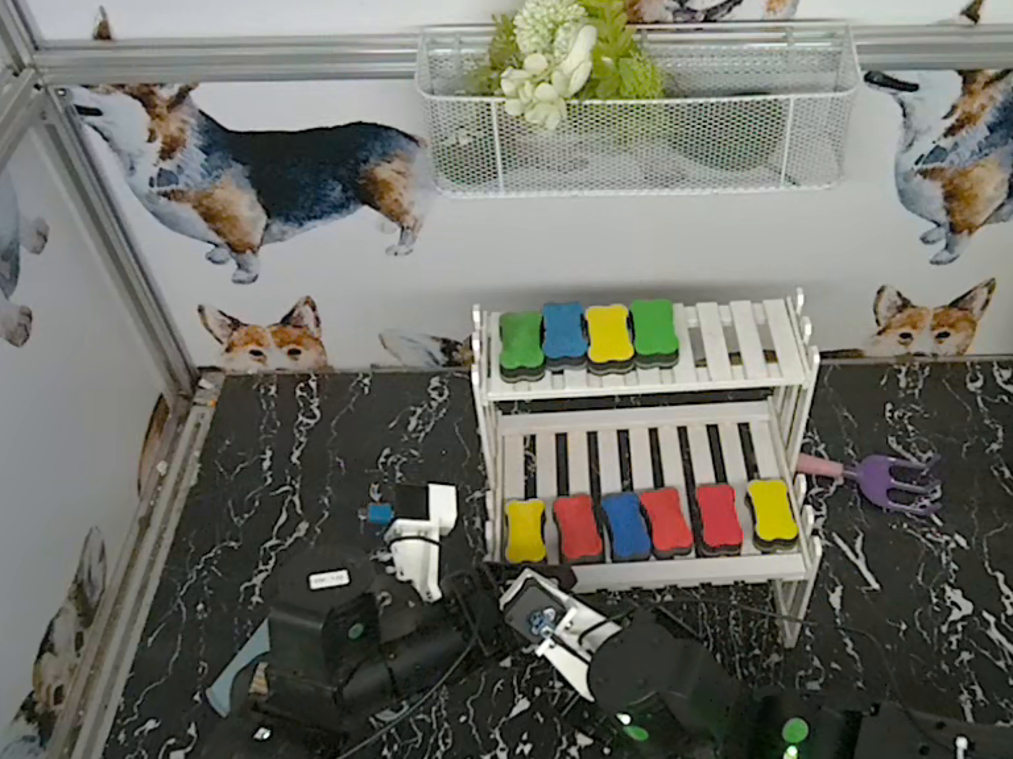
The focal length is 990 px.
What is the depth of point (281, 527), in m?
1.092
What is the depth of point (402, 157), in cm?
105.0
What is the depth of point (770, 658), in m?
0.984
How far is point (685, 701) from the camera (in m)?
0.536
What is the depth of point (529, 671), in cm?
98.0
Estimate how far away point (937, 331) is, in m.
1.256
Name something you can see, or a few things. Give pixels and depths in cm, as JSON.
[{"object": "white wooden shelf", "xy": [739, 384], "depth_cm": 84.9}, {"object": "white wire basket", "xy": [731, 90], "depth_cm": 95.5}, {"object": "purple pink toy rake", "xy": [881, 475], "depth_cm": 113.1}, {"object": "artificial fern white flowers", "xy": [558, 49], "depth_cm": 80.3}]
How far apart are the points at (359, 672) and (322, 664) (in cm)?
6.0
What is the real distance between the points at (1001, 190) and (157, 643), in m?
1.027
